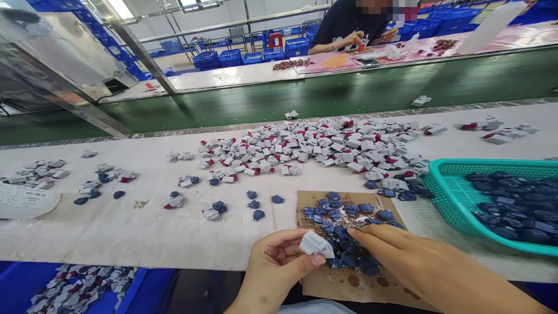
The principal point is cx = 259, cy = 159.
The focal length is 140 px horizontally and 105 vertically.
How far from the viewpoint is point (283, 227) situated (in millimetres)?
235

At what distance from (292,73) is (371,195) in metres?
0.79

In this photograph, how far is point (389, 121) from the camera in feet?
1.14

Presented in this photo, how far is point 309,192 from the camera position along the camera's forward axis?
0.27m

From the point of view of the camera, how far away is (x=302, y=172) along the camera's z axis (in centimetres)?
30.3

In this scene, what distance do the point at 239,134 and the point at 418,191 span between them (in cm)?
40.7

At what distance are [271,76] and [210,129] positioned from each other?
0.55 m

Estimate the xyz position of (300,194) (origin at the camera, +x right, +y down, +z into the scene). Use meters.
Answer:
(0.080, 0.090, 0.267)

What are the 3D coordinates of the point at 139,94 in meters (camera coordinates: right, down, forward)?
(-0.692, -0.495, 0.796)

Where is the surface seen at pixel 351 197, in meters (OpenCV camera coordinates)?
(0.167, 0.093, 0.251)

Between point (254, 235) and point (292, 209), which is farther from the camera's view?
point (292, 209)

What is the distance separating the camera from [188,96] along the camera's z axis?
4498 mm

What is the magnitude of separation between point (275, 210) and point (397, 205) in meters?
0.21

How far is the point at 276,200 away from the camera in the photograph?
259mm

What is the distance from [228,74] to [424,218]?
1112mm

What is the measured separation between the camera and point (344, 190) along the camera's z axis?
10.34 inches

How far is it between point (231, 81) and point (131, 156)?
0.66m

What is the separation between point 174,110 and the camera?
0.95 meters

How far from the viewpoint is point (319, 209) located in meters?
0.23

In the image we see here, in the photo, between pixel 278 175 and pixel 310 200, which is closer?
pixel 310 200

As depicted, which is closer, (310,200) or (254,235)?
(254,235)
